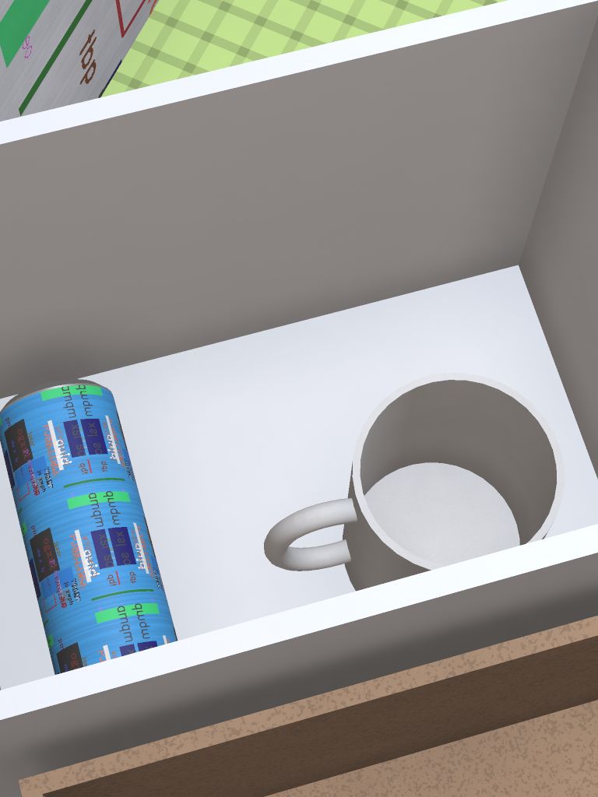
(1) Report the depth value at the mug @ (x=434, y=484). Tell me briefly.
Solution: Somewhere near 731mm.
(2) Could you estimate how far the point at (x=156, y=644) is from the camera? Tell me briefly.
Solution: 660mm or so.
(3) need distance the mug @ (x=434, y=484) to the can @ (x=82, y=524)
Answer in a sentence.
Solution: I get 164mm.
(4) What's the depth to the point at (x=259, y=545)? Tell me briefly.
Solution: Maybe 723mm.
